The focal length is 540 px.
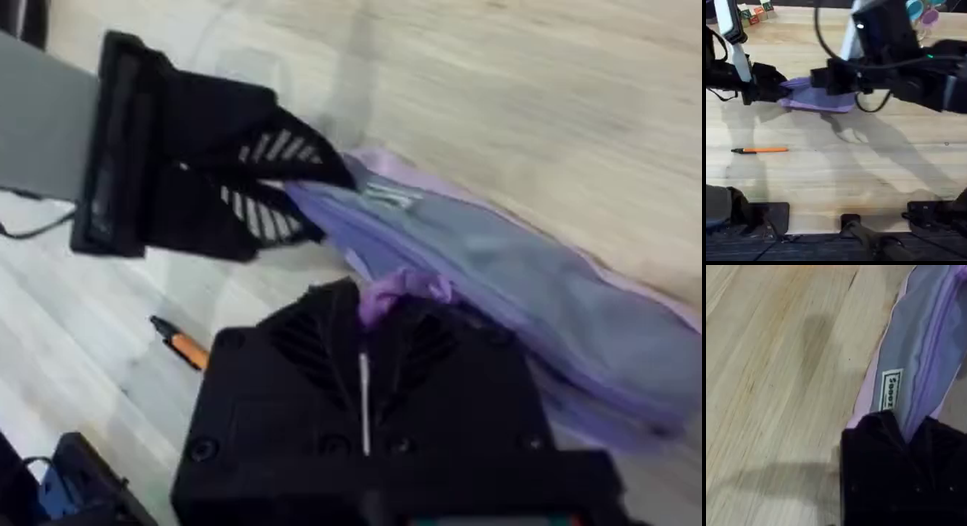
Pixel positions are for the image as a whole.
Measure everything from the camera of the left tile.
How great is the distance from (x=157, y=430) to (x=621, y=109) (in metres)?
0.391

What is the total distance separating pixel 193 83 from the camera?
0.837 ft

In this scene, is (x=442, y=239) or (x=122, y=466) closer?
(x=442, y=239)

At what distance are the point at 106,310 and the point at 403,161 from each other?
299 millimetres

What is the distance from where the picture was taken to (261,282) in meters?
0.387

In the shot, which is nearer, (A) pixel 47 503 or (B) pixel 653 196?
(B) pixel 653 196

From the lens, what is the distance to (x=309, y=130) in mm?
269

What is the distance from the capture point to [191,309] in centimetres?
41.9

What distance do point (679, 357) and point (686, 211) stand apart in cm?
8.6

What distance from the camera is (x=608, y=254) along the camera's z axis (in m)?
0.274

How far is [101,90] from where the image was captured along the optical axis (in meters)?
0.238

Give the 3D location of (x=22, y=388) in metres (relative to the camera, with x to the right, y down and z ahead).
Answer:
(-0.314, 0.120, 0.520)

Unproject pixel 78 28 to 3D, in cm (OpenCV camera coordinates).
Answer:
(-27.2, -23.5, 53.6)

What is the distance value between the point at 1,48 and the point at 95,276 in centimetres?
31.4

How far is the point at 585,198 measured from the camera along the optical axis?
282mm

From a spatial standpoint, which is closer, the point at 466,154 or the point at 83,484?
the point at 466,154

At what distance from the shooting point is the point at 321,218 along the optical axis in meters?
0.270
